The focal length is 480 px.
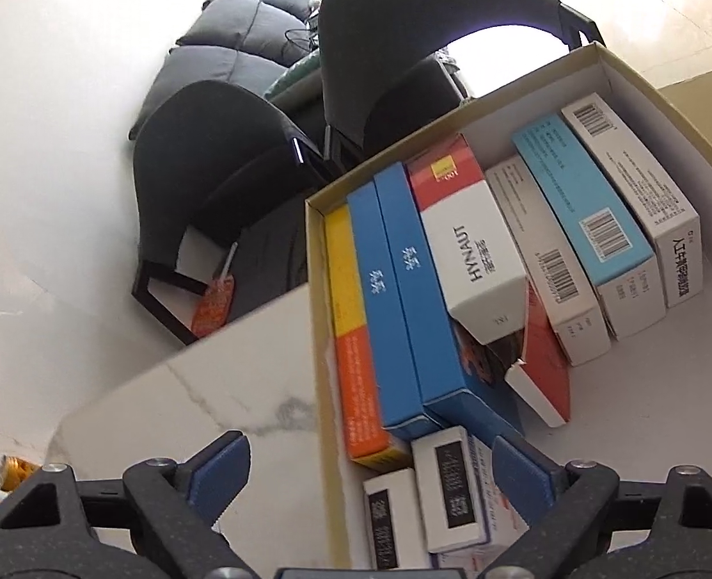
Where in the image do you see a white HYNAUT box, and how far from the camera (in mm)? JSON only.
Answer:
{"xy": [478, 262], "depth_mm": 238}

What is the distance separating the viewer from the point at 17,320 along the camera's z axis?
0.731m

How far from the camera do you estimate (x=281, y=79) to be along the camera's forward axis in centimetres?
106.7

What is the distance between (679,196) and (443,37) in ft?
2.615

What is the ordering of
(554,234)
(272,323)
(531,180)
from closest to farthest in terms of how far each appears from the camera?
(554,234), (531,180), (272,323)

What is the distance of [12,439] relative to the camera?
0.632 meters

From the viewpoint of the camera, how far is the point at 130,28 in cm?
138.4

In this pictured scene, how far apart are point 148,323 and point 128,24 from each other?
114.1 centimetres

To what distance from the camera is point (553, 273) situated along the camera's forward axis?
25.6 centimetres

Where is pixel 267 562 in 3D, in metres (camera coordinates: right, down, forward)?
(-0.074, 0.220, 0.339)

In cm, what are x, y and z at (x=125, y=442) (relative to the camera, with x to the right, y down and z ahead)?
(-29.7, 18.9, 53.9)

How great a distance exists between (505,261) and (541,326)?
3.9cm

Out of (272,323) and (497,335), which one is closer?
(497,335)

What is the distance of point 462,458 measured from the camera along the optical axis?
209 millimetres

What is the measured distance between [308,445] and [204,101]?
0.841 meters

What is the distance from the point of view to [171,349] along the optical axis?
1.048 metres

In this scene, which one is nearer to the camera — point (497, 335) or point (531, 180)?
point (497, 335)

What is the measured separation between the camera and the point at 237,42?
160.4cm
